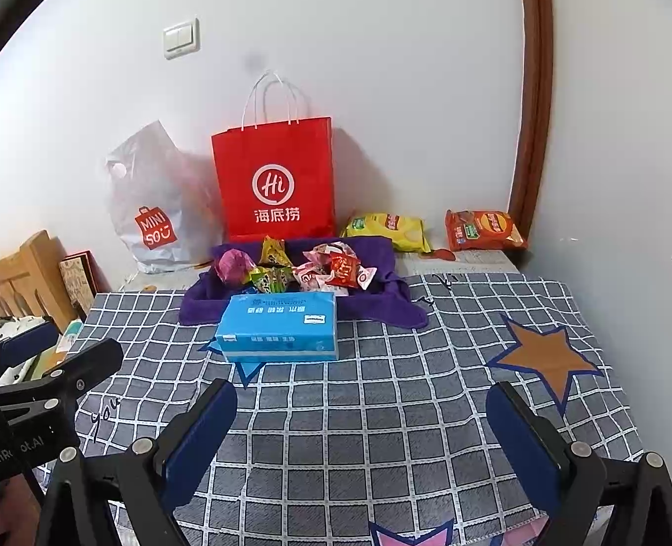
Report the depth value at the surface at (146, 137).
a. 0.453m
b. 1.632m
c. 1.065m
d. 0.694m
a
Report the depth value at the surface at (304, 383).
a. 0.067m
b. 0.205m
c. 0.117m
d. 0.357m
d
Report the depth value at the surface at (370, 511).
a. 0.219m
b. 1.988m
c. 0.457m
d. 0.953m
a
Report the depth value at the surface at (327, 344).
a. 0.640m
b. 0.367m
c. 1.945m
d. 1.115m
b
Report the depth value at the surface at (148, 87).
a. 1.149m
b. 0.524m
b
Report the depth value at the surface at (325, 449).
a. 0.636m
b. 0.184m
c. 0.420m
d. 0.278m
d
